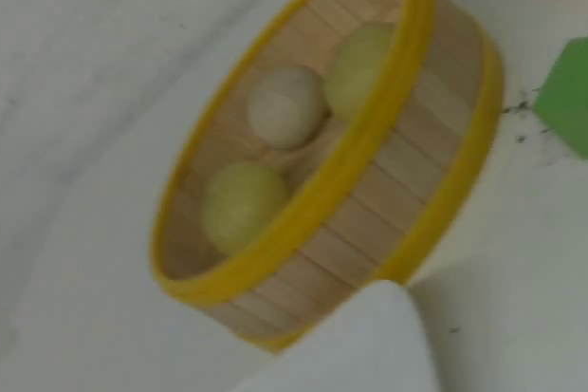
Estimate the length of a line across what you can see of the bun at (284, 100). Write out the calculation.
Real span ≈ 4.5 cm
Edges: (276, 70), (297, 147)
Apparent span = √((297 - 276)² + (147 - 70)²) = 80 px
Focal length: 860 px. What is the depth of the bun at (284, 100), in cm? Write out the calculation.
Distance from the camera = focal length × real span / apparent span = 860 × 4.5 / 80 = 48.4 cm
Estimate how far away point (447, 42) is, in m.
0.407
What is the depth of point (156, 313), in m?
0.649
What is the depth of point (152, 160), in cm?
88.6
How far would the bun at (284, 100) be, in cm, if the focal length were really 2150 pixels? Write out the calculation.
Distance from the camera = focal length × real span / apparent span = 2150 × 4.5 / 80 = 120.9 cm
